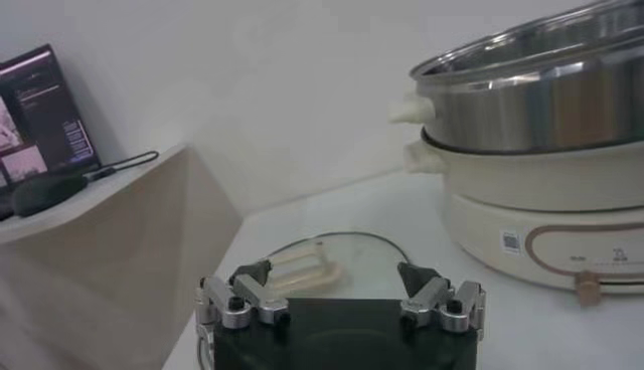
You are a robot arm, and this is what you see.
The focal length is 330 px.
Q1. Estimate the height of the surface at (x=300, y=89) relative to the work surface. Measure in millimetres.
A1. Around 218 mm

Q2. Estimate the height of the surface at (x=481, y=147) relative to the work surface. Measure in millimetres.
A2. Around 151 mm

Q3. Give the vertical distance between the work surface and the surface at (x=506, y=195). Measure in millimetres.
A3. Around 105 mm

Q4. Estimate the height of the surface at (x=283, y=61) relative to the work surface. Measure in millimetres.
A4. Around 277 mm

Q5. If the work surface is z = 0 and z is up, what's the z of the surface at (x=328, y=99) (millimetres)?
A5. Around 182 mm

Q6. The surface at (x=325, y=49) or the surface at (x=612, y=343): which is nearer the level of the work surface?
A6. The surface at (x=612, y=343)

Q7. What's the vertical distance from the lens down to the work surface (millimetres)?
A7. Around 277 mm

